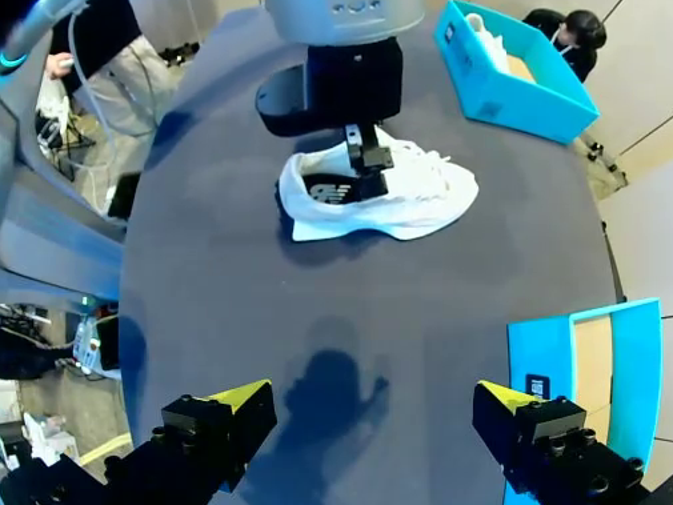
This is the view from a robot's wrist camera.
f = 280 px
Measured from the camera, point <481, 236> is 408 mm away.
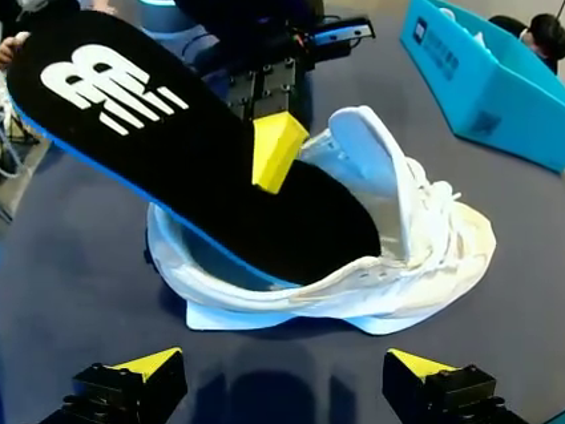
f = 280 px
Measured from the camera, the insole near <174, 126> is 95 mm away.
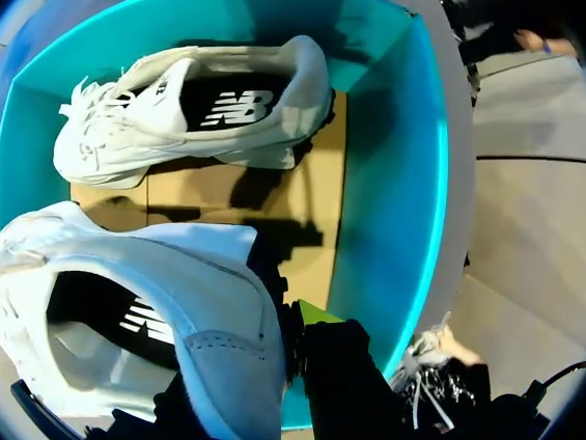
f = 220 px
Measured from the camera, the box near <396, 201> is 129 mm away.
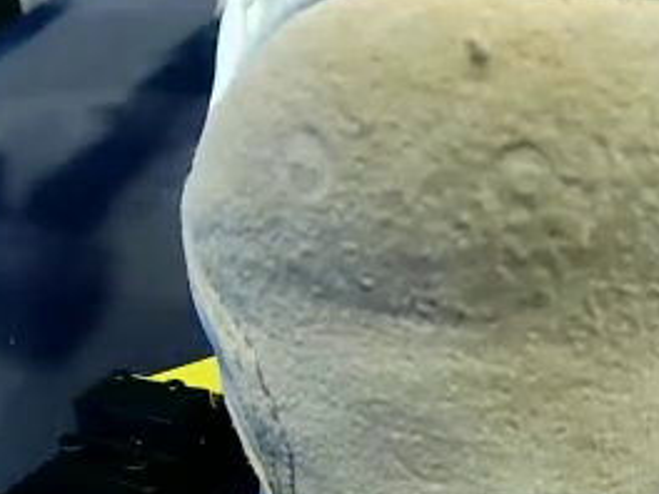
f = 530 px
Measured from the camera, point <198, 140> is 230 mm away.
